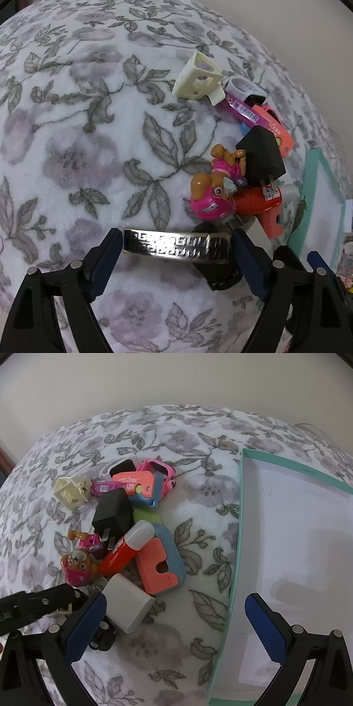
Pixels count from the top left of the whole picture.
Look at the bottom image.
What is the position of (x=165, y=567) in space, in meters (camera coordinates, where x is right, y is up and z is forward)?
(-0.010, -0.036, 0.154)

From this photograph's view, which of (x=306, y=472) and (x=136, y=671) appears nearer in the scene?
(x=136, y=671)

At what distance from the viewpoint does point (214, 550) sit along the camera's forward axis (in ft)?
0.57

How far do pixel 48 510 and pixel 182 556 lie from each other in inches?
10.03

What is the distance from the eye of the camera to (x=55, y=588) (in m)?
0.11

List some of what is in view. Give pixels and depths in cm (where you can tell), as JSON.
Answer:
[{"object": "pink watch", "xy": [160, 472]}, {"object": "white charger block", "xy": [127, 602], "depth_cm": 13.2}, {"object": "teal-rimmed box", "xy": [298, 547], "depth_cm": 15.8}]

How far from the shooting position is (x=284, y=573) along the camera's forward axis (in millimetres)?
148

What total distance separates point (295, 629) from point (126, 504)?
0.18 meters

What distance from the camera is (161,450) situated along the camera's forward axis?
0.26 meters

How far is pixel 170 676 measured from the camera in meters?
0.12

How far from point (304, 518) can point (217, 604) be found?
16.0 centimetres

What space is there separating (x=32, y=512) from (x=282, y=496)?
0.44 meters

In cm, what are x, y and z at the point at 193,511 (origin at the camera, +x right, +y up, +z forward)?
(2.0, 2.1, 19.7)

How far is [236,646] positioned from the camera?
4.83 inches

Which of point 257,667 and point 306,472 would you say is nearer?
point 257,667

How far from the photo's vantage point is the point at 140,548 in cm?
15.9

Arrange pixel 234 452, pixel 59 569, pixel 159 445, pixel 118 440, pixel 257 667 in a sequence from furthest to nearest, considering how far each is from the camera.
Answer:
pixel 118 440 > pixel 159 445 > pixel 234 452 > pixel 59 569 > pixel 257 667

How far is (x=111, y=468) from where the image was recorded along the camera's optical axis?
0.21 m
